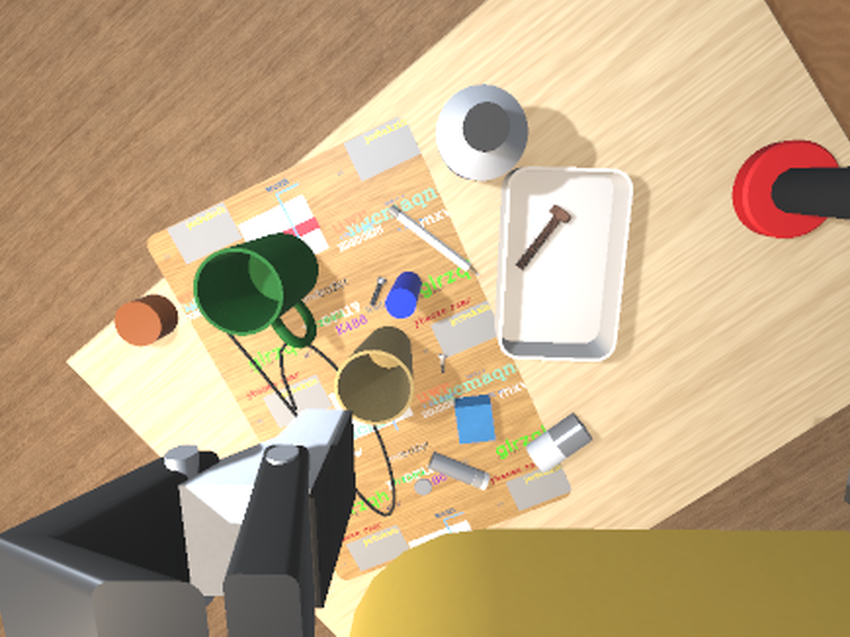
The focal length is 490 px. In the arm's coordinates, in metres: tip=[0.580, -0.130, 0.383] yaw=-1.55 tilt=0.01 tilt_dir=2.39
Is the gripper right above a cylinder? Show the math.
Cylinder: pixel (403, 296)
Spot straight below the gripper: (480, 232)
Error right in the picture ≈ -0.070 m
Error up in the picture ≈ -0.045 m
Picture right, in the arm's axes = (cos(yaw), sin(yaw)) = (cos(-1.55), sin(-1.55)) = (0.021, -1.000)
Picture up, in the arm's axes = (-sin(yaw), cos(yaw)) = (1.000, 0.021)
Move = error right × picture right + error up × picture up = -0.070 × (0.021, -1.000) + (-0.045) × (1.000, 0.021) = (-0.046, 0.069) m
Target = tip + move = (0.580, -0.130) + (-0.046, 0.069) = (0.534, -0.061) m
Length of the move = √((-0.046)² + 0.069²) = 0.083 m
Lined up (within 0.02 m)? 0.083 ≥ 0.02, so no
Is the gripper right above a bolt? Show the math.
Bolt: pixel (544, 235)
Spot straight below the gripper: (480, 232)
Error right in the picture ≈ 0.059 m
Error up in the picture ≈ -0.001 m
Picture right, in the arm's axes = (cos(yaw), sin(yaw)) = (cos(-1.55), sin(-1.55)) = (0.021, -1.000)
Picture up, in the arm's axes = (-sin(yaw), cos(yaw)) = (1.000, 0.021)
Move = error right × picture right + error up × picture up = 0.059 × (0.021, -1.000) + (-0.001) × (1.000, 0.021) = (0.000, -0.059) m
Target = tip + move = (0.580, -0.130) + (0.000, -0.059) = (0.580, -0.189) m
Length of the move = √(0.000² + (-0.059)²) = 0.059 m
Lined up (within 0.02 m)? 0.059 ≥ 0.02, so no
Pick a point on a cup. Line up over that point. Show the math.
Cup: pixel (378, 378)
Spot straight below the gripper: (480, 232)
Error right in the picture ≈ -0.103 m
Error up in the picture ≈ -0.142 m
Picture right, in the arm's axes = (cos(yaw), sin(yaw)) = (cos(-1.55), sin(-1.55)) = (0.021, -1.000)
Picture up, in the arm's axes = (-sin(yaw), cos(yaw)) = (1.000, 0.021)
Move = error right × picture right + error up × picture up = -0.103 × (0.021, -1.000) + (-0.142) × (1.000, 0.021) = (-0.144, 0.100) m
Target = tip + move = (0.580, -0.130) + (-0.144, 0.100) = (0.436, -0.030) m
Length of the move = √((-0.144)² + 0.100²) = 0.175 m
Lined up before the move (within 0.02 m)? 0.175 ≥ 0.02, so no
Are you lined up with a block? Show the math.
Block: pixel (473, 419)
Spot straight below the gripper: (480, 232)
Error right in the picture ≈ -0.007 m
Error up in the picture ≈ -0.188 m
Picture right, in the arm's axes = (cos(yaw), sin(yaw)) = (cos(-1.55), sin(-1.55)) = (0.021, -1.000)
Picture up, in the arm's axes = (-sin(yaw), cos(yaw)) = (1.000, 0.021)
Move = error right × picture right + error up × picture up = -0.007 × (0.021, -1.000) + (-0.188) × (1.000, 0.021) = (-0.188, 0.003) m
Target = tip + move = (0.580, -0.130) + (-0.188, 0.003) = (0.392, -0.127) m
Length of the move = √((-0.188)² + 0.003²) = 0.188 m
Lined up (within 0.02 m)? 0.188 ≥ 0.02, so no
